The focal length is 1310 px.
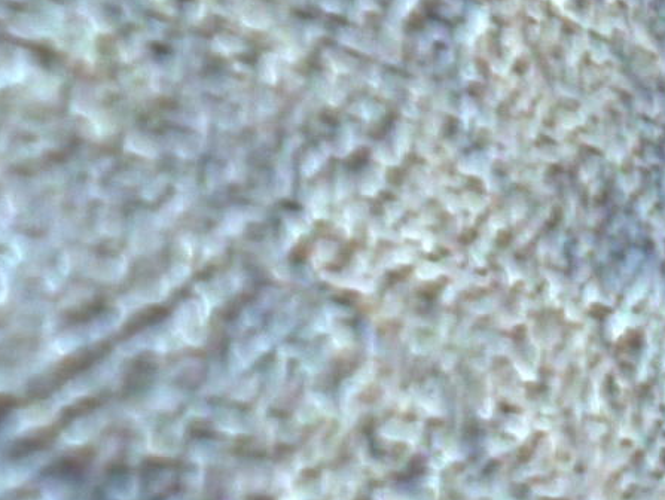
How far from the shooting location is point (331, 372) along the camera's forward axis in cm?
28

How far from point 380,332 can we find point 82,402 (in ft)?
0.25

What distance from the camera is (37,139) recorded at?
257 mm

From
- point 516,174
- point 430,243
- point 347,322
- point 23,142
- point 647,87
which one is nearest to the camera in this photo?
point 23,142

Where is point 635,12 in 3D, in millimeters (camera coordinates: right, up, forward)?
(88, 68, 384)

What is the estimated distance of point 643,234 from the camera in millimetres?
360

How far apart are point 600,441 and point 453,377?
5 cm

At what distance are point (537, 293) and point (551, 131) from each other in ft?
0.15

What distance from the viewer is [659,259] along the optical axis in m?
0.36

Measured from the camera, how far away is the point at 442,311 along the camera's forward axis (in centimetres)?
31

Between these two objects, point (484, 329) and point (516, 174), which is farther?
point (516, 174)

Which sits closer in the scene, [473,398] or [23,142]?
[23,142]

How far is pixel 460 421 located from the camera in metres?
0.30

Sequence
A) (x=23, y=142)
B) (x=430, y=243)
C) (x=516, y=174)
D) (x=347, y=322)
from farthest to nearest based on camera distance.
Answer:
(x=516, y=174), (x=430, y=243), (x=347, y=322), (x=23, y=142)

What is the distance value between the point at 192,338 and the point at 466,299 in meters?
0.08

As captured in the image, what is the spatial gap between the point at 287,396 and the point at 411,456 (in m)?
0.03

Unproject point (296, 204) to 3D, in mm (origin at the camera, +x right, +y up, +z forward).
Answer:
(-8, 10, 291)

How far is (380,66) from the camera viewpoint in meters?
0.32

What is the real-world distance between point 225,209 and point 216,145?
0.01 metres

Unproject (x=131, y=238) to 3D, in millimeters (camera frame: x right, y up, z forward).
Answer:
(-39, 2, 263)

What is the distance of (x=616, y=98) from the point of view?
37cm

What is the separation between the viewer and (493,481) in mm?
302
